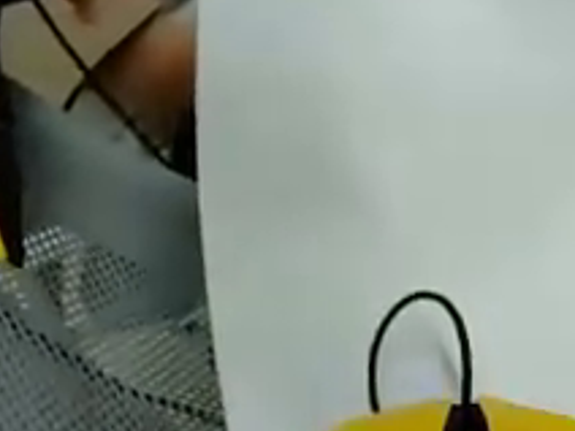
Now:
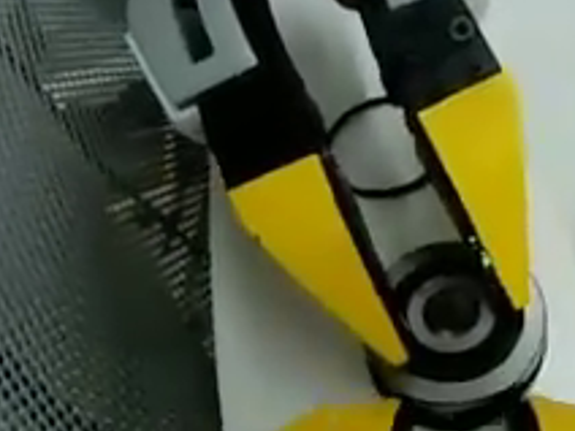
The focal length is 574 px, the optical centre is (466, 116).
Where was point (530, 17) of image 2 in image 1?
[563, 177]
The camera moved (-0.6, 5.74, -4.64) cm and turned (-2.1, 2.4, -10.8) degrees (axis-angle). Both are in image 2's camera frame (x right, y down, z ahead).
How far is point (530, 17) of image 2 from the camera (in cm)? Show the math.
Same point in image 1: (563, 177)
Lens distortion: small
With the camera's turn undone = (563, 177) rotated by (2.1, -2.4, 10.8) degrees = (527, 170)
Disparity in y = 170 − 17 = 153 px
Pixels from centre = 170 − 116 = 54 px
Depth = (focal length × move down − pixels from centre × move ahead) ÷ disparity = (574 × 5.74 − 54 × (-4.64)) ÷ 153 = (3294.76 − (-250.56)) ÷ 153 = 3545.32 ÷ 153 = 23.2 cm
